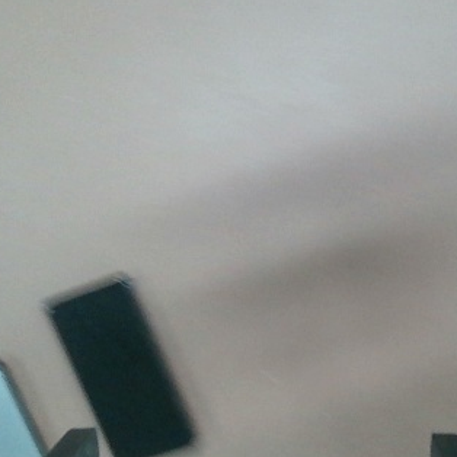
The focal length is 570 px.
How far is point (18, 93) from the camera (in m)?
0.422
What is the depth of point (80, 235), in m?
0.443
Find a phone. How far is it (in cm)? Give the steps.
Position in the image: (120, 370)
Opposite edges: (84, 287), (160, 455)
Size in the image = √((160 − 84)² + (455 − 287)²) = 184 px
Physical size ≈ 15.8 cm
Distance from the camera = focal length × physical size ÷ size in the image = 570 × 15.8 ÷ 184 = 48.9 cm
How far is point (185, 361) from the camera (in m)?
0.464
